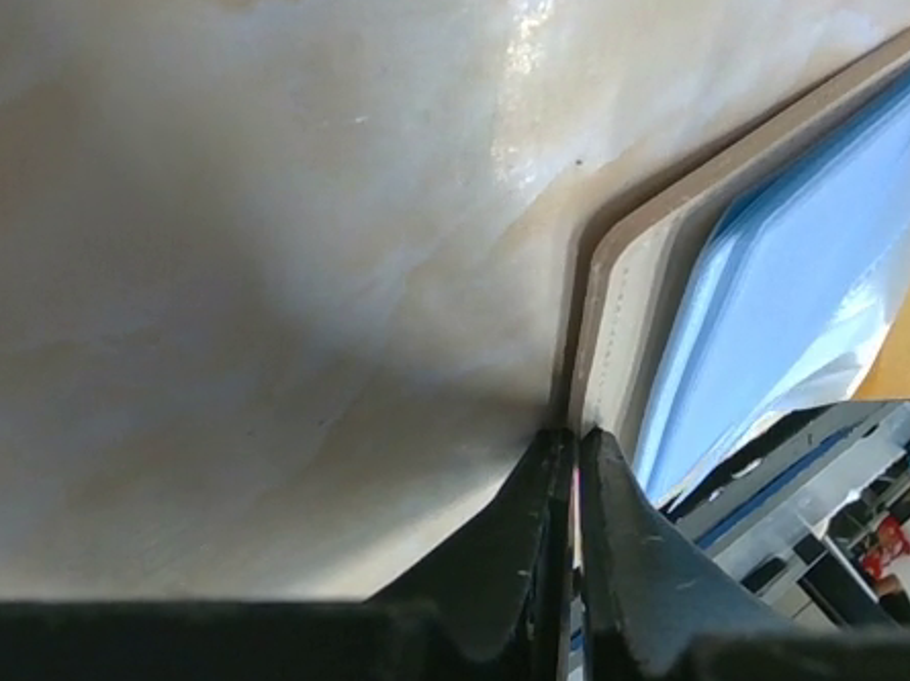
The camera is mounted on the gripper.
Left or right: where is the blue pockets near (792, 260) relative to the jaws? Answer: right
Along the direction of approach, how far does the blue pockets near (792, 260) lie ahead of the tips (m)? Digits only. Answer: 0.006
